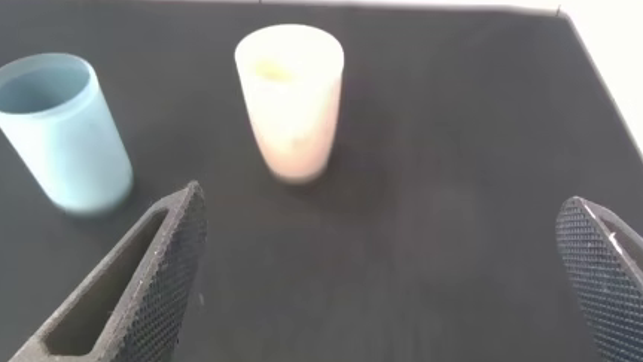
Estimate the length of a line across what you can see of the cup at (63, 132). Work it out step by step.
True size ~ 6.6 cm
Endpoints: (24, 160), (104, 104)
Size in the image = sqrt((104 - 24)**2 + (160 - 104)**2) = 98 px
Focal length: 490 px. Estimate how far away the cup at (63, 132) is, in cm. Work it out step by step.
Distance from the camera = focal length * true size / size in the image = 490 * 6.6 / 98 = 33.0 cm
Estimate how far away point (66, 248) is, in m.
0.37
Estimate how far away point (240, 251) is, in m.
0.38
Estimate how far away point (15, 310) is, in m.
0.34
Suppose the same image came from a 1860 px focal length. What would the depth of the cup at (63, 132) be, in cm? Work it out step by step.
Distance from the camera = focal length * true size / size in the image = 1860 * 6.6 / 98 = 125.3 cm
